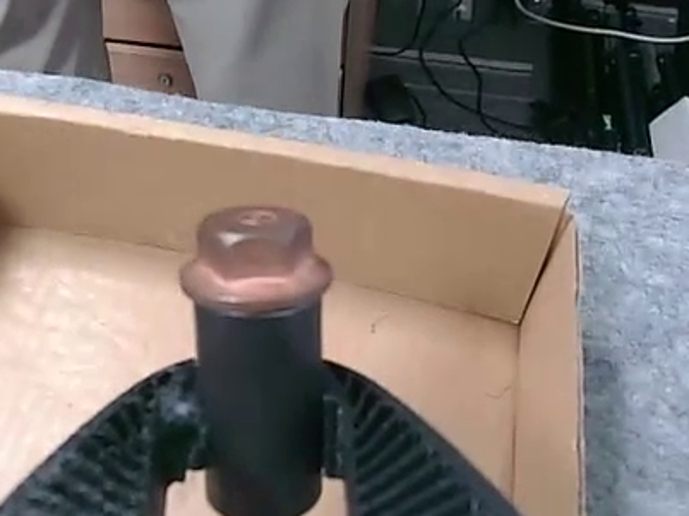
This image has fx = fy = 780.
> distance camera the black sleeve at (259, 342)
107 mm
> distance camera the point at (139, 213)
188 mm
> distance camera the point at (372, 364)
182 mm
> distance camera the cardboard box at (340, 230)
180 mm
> distance camera the point at (549, 252)
176 mm
